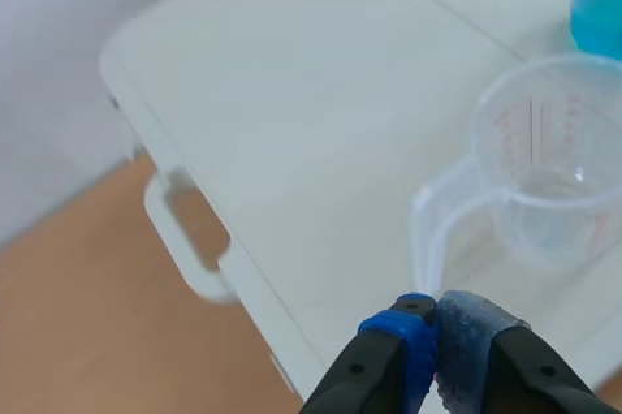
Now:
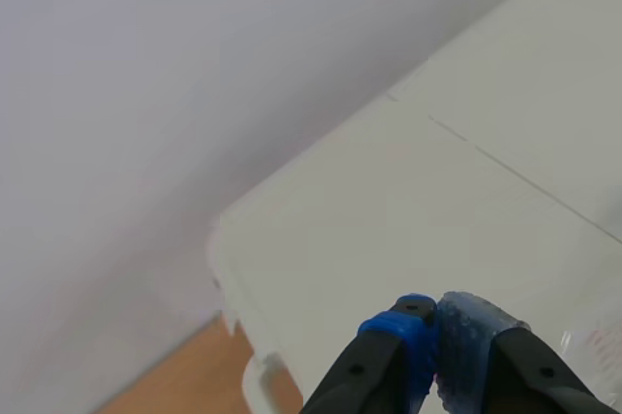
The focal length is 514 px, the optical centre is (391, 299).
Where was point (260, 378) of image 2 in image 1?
[165, 194]
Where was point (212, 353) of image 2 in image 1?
[107, 208]
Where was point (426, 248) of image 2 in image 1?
[341, 67]
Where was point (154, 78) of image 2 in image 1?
out of view
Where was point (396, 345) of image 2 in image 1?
on the gripper
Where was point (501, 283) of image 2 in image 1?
[416, 100]
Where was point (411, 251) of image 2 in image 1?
[326, 71]
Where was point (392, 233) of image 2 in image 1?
[306, 53]
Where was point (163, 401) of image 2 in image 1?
[51, 257]
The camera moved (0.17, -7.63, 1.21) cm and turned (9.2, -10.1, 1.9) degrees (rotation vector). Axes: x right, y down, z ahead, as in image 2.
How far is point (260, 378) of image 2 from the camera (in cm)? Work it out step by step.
Same point in image 1: (165, 194)
Lens distortion: small
Without the rotation = (165, 194) rotated by (-9.2, 10.1, -1.9) degrees = (268, 287)
Disparity in y = 287 - 378 = -91 px
Pixels from centre = 287 - 299 = -12 px
Depth = (focal length · move down - pixels from centre · move ahead) / disparity = (514 · (-7.63) - (-12) · 1.21) / (-91) = (-3921.82 - (-14.52)) / (-91) = -3907.3 / (-91) = 42.9 cm
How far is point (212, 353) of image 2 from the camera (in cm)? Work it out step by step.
Same point in image 1: (107, 208)
Lens distortion: small
Without the rotation = (107, 208) rotated by (-9.2, 10.1, -1.9) degrees = (217, 302)
Disparity in y = 302 - 353 = -51 px
Pixels from centre = 302 - 299 = 3 px
Depth = (focal length · move down - pixels from centre · move ahead) / disparity = (514 · (-7.63) - 3 · 1.21) / (-51) = (-3921.82 - 3.63) / (-51) = -3925.45 / (-51) = 77.0 cm
